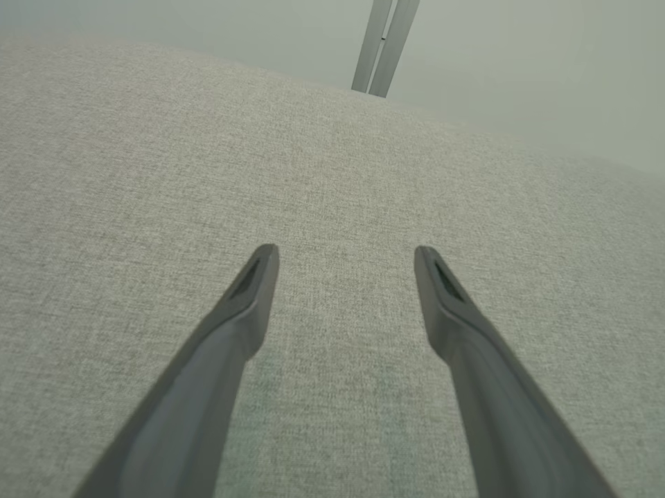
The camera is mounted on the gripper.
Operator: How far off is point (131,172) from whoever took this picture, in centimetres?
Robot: 18.5 centimetres
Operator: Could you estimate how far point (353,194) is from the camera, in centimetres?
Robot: 21.4 centimetres
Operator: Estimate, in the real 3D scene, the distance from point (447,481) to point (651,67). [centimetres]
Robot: 92.8 centimetres
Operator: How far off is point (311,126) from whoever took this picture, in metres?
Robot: 0.262 metres
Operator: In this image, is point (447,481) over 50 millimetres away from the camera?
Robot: yes
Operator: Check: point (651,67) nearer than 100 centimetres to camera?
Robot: yes
